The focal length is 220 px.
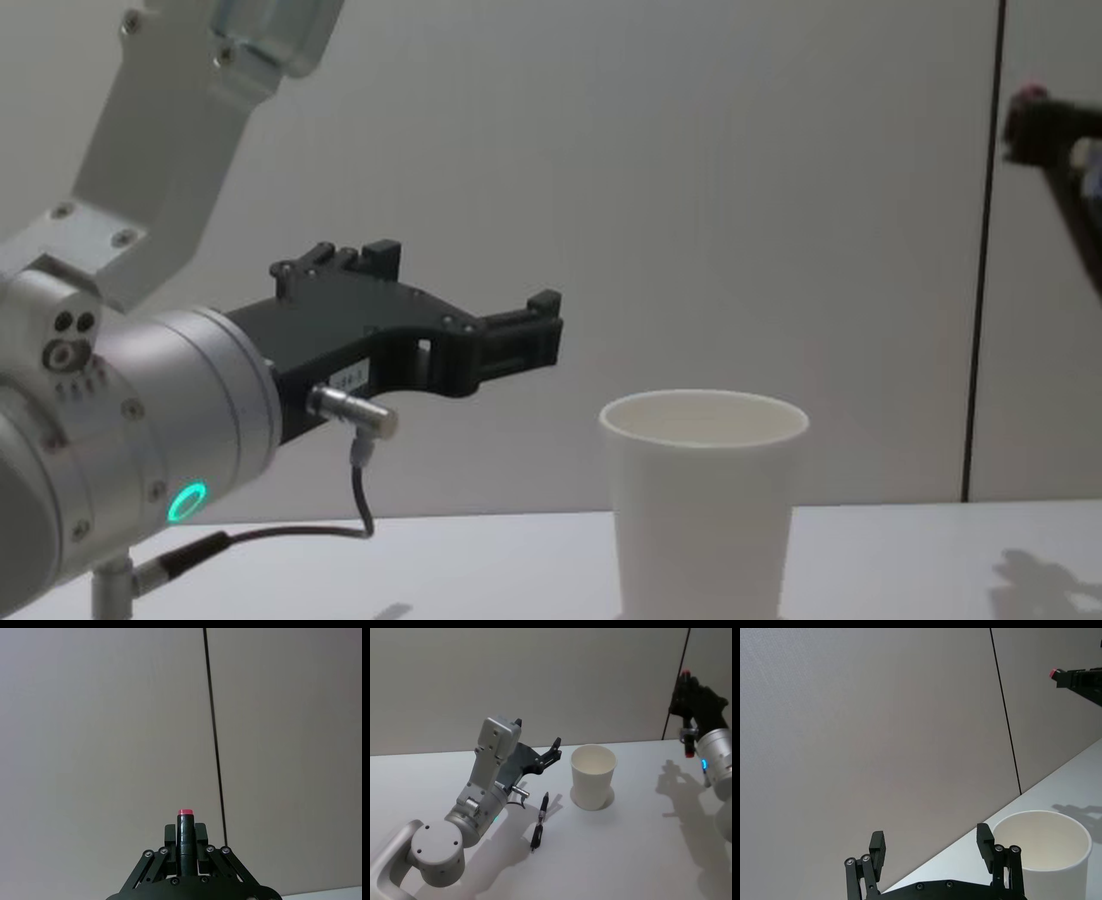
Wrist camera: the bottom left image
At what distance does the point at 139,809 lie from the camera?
31.5cm

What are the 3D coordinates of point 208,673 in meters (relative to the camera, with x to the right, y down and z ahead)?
(0.034, -0.103, 0.252)

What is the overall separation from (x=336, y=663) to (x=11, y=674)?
37.0 cm

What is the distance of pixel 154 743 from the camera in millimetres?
282

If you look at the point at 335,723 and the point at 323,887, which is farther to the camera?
the point at 323,887

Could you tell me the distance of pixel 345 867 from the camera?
0.351 metres

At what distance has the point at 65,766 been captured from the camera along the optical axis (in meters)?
0.293

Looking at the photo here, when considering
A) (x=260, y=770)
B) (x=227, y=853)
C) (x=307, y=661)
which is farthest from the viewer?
(x=260, y=770)

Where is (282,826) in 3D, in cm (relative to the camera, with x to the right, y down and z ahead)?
(15.1, 9.0, 32.4)

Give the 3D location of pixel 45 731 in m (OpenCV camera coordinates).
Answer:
(-0.167, -0.041, 0.276)

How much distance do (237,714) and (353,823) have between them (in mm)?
241

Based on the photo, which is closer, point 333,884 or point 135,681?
point 135,681

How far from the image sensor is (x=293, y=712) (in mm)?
268

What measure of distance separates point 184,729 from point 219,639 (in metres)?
0.106

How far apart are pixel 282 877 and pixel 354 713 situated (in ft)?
0.865

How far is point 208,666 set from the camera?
250mm

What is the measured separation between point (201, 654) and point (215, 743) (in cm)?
10.4

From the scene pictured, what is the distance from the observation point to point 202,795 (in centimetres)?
30.7

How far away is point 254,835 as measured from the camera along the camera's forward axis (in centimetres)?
33.0

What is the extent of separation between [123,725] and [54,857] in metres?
0.242

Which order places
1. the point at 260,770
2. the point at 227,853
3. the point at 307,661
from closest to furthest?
the point at 227,853, the point at 307,661, the point at 260,770

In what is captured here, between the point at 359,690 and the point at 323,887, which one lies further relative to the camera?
the point at 323,887

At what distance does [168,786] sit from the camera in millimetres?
302
